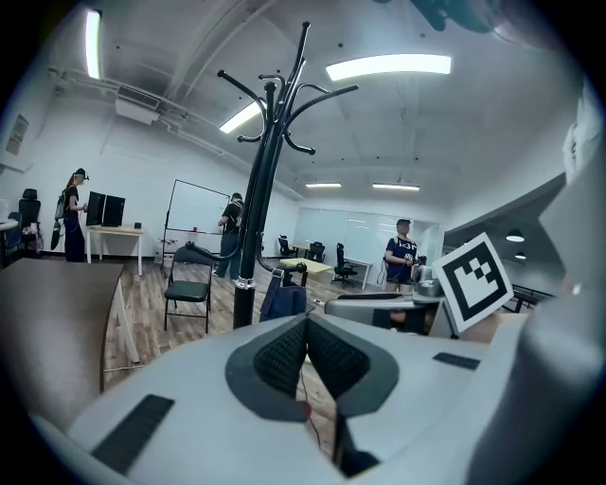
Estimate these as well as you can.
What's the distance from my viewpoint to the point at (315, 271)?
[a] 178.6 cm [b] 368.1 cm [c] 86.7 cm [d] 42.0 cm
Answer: a
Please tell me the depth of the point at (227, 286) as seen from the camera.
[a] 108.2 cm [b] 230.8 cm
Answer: b
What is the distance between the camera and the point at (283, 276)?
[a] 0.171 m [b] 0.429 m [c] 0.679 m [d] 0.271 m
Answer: d
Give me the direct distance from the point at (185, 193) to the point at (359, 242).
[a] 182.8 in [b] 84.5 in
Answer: a
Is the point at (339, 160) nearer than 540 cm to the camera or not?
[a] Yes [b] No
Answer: a
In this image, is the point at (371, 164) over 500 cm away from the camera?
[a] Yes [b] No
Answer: b
